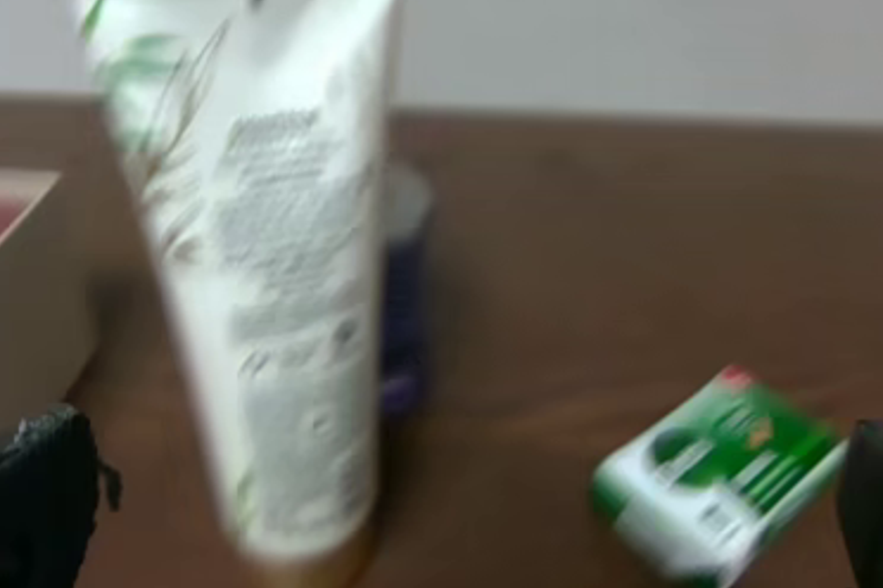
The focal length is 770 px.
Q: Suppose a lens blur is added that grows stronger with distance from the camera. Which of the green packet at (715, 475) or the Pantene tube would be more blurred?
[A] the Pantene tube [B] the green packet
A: B
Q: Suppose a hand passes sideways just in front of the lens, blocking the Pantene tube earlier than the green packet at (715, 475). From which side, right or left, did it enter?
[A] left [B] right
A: A
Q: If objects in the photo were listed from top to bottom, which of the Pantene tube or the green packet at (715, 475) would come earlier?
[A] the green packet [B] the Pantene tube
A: B
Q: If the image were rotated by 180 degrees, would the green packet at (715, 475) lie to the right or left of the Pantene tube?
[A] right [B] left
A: B
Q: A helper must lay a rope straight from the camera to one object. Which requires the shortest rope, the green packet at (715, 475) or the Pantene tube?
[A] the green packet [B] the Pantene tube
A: B
